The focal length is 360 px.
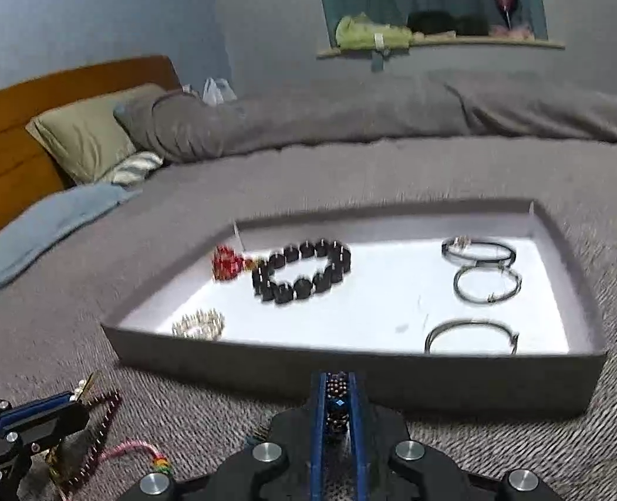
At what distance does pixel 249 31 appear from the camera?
221.5cm

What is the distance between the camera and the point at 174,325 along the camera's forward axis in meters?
0.268

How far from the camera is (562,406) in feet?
0.368

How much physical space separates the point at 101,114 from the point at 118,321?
48.38 inches

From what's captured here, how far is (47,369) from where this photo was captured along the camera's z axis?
229 mm

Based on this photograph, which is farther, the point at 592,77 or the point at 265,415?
the point at 592,77

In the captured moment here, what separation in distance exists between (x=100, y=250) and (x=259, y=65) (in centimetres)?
221.5

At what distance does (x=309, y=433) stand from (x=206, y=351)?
0.105 metres

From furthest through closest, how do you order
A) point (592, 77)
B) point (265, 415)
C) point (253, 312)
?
point (592, 77) > point (253, 312) > point (265, 415)

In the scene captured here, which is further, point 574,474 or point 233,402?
point 233,402

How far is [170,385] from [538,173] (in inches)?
19.84

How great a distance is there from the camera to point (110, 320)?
0.230m

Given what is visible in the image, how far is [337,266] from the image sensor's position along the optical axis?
0.276 m

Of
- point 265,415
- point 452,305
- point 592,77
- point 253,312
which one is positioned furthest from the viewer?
point 592,77

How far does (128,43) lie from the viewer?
1.493 m

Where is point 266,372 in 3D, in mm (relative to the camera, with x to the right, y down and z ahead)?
(-20, 57, 163)

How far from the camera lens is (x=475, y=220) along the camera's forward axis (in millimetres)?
278

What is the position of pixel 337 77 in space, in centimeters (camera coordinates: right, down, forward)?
(17.3, -116.4, 222.9)

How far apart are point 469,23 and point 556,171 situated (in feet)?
7.445

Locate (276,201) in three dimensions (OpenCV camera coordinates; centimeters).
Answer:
(-4.7, -7.1, 51.8)

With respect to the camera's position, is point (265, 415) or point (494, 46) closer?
point (265, 415)

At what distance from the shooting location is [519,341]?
164mm

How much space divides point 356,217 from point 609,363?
23.6 cm
